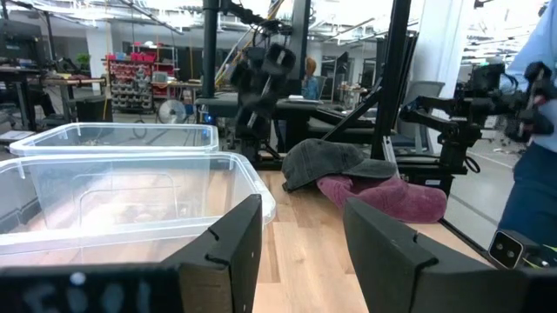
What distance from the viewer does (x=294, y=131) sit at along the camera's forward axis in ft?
3.117

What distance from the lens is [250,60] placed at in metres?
0.560

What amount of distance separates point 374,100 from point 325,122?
26.0 cm

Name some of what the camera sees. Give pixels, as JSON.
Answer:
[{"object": "dark cap", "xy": [326, 161]}, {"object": "maroon cap", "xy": [388, 196]}]

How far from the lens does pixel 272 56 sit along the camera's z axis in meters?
0.551

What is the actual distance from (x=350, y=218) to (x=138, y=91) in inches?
155.48

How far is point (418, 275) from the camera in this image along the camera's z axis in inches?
2.37

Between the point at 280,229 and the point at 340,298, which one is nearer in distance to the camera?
the point at 340,298

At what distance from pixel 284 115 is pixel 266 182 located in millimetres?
367

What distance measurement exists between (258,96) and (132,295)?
54.4cm

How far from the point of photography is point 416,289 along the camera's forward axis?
0.200 ft

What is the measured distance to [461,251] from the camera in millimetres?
406

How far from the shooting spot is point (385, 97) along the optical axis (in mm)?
688

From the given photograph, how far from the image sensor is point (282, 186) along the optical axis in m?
0.586

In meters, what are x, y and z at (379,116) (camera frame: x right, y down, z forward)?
(0.251, -0.106, 0.715)

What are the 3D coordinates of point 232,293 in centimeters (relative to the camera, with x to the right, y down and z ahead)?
(-1.1, 3.1, 6.4)

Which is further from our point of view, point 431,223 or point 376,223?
point 431,223

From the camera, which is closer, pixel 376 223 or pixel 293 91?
pixel 376 223
